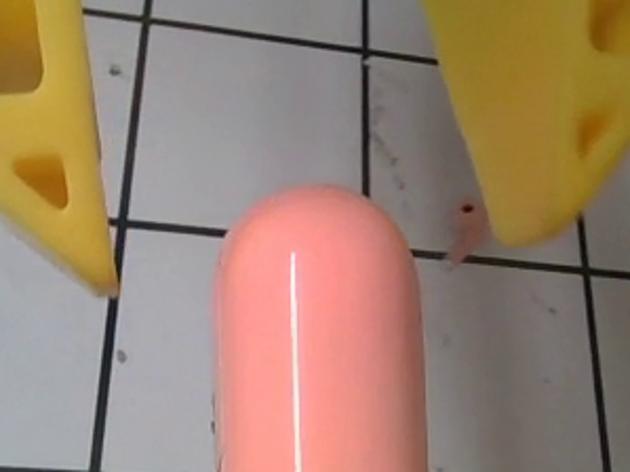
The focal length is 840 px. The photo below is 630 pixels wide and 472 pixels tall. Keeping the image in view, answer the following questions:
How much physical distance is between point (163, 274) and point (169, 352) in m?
0.032

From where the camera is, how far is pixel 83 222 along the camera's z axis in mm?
88

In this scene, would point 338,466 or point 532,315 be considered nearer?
point 338,466

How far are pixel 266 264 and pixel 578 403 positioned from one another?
0.288 meters

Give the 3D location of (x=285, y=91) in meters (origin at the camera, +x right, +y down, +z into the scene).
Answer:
(-0.013, -0.063, 0.373)

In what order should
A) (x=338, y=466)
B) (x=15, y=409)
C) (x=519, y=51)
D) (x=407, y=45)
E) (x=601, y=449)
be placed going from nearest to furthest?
1. (x=338, y=466)
2. (x=519, y=51)
3. (x=15, y=409)
4. (x=601, y=449)
5. (x=407, y=45)

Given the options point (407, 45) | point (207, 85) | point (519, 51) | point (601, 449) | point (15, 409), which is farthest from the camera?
point (407, 45)

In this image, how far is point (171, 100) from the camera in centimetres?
36.0

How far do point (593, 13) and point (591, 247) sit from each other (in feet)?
0.938

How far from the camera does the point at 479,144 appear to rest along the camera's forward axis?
120 mm

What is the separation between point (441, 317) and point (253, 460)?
271 mm

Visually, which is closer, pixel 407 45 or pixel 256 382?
pixel 256 382

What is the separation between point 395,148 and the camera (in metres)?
0.373

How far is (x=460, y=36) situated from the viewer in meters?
0.124

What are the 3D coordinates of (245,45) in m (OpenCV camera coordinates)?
(-0.031, -0.085, 0.380)

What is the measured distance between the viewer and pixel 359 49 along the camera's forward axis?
15.44 inches

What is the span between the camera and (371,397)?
0.079 metres

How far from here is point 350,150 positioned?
1.206 feet

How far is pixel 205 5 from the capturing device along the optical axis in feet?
1.260

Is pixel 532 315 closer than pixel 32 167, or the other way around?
pixel 32 167

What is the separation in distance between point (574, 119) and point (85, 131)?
56mm

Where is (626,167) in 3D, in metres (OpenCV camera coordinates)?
(0.147, -0.032, 0.396)
